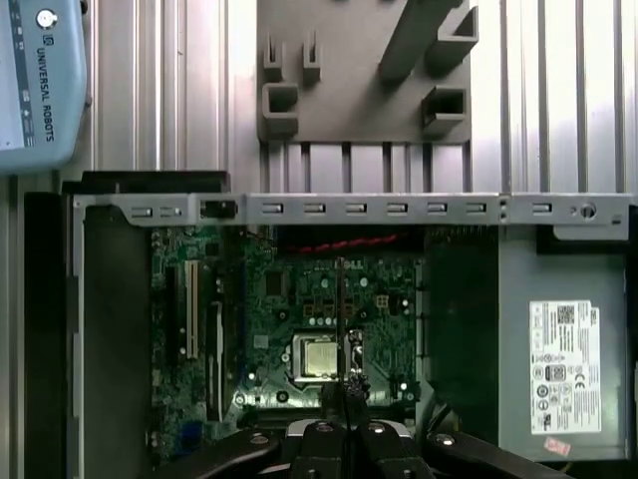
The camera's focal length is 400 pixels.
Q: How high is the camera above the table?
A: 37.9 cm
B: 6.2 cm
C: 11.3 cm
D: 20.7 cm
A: A
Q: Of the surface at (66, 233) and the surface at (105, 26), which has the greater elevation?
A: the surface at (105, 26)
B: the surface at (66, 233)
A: B
